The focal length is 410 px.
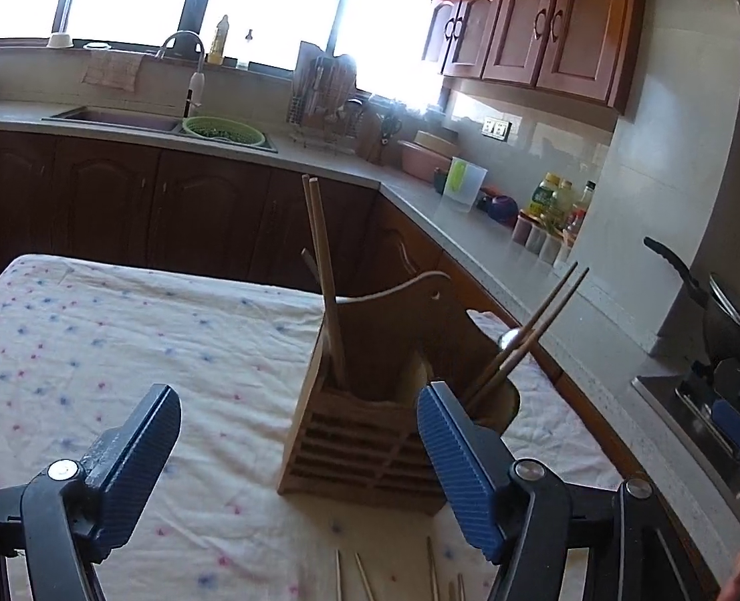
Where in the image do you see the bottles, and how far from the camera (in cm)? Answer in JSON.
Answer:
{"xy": [554, 204], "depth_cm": 122.3}

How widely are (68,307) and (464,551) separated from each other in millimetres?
473

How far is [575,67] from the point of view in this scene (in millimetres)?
892

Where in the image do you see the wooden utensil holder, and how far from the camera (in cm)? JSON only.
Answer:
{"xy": [368, 430], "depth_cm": 26.7}

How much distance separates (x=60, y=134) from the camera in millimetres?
904

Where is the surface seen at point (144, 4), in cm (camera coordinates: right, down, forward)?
(-95.1, -134.8, 129.7)

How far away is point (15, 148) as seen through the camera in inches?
33.82

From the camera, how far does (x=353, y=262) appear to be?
143.8 centimetres

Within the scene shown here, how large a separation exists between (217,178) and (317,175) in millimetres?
313

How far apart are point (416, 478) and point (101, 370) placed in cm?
29.6

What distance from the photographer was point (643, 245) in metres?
0.778

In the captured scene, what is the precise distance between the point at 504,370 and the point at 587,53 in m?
1.020

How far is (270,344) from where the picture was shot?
1.497ft

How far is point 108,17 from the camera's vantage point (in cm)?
126.0

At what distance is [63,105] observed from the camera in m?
1.165

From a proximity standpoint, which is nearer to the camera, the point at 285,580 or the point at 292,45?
the point at 285,580

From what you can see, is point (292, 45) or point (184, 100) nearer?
point (184, 100)

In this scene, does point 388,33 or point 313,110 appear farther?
point 388,33

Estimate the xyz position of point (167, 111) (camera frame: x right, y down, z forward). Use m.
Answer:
(-0.805, -0.781, 1.415)
